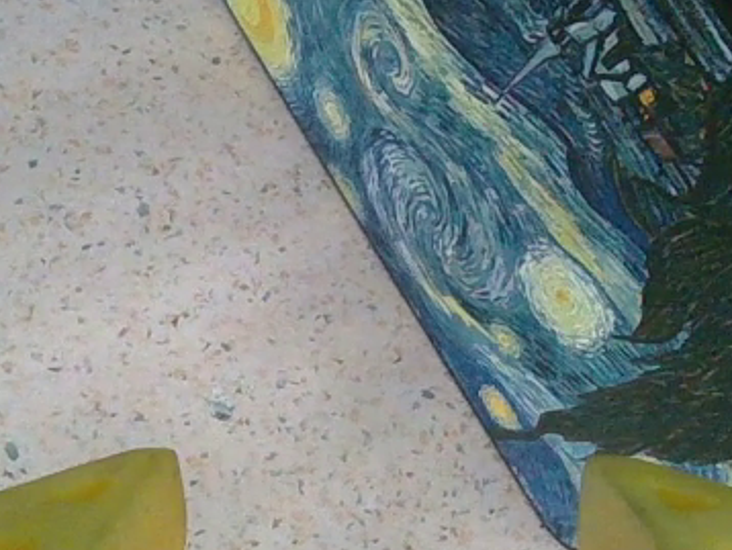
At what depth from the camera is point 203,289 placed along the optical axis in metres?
0.272

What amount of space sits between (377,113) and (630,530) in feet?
0.590

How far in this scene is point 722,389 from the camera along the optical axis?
0.178 metres

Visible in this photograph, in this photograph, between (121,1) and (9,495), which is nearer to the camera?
(9,495)

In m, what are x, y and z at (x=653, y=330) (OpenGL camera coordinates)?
(0.067, -0.013, -0.187)

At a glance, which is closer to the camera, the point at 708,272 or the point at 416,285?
the point at 708,272

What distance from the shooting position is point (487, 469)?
0.289 meters

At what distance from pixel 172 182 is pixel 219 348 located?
60mm

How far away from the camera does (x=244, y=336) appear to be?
27.3 cm

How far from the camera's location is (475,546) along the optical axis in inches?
11.10

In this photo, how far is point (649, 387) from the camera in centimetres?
20.0

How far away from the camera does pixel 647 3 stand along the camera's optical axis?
14.3 centimetres

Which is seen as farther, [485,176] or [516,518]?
[516,518]

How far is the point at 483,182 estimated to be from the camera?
214 mm

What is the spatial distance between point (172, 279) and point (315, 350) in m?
0.055

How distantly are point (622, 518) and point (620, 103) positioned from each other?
10.3cm

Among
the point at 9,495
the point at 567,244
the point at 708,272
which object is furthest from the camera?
the point at 567,244

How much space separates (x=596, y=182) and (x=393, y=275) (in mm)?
119

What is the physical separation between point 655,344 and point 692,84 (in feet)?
0.225

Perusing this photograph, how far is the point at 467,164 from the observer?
21.6cm

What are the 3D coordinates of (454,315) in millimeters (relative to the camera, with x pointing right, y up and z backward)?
(29, -13, -265)

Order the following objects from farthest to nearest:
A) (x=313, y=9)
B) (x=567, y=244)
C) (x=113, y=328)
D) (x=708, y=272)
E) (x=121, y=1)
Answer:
1. (x=121, y=1)
2. (x=113, y=328)
3. (x=313, y=9)
4. (x=567, y=244)
5. (x=708, y=272)

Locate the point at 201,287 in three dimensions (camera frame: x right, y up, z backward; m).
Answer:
(-0.056, -0.004, -0.272)
